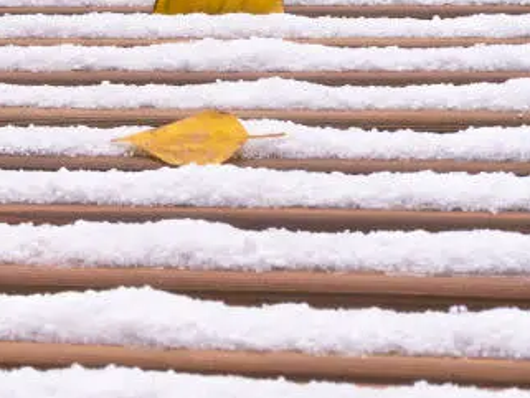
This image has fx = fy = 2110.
Prompt: What's the distance from my viewpoint to the yellow leaf at (194, 139)?
Response: approx. 40.2 in

Prompt: What's the distance from my viewpoint to point (20, 246)?
Response: approx. 36.7 in

Prompt: What's the distance from my viewpoint to point (306, 319)?
Response: approx. 34.1 in

Prompt: What's the distance from my viewpoint to point (194, 228)?
Response: approx. 36.8 in

Prompt: What's the distance from my viewpoint to point (134, 101)?
Response: approx. 42.6 in

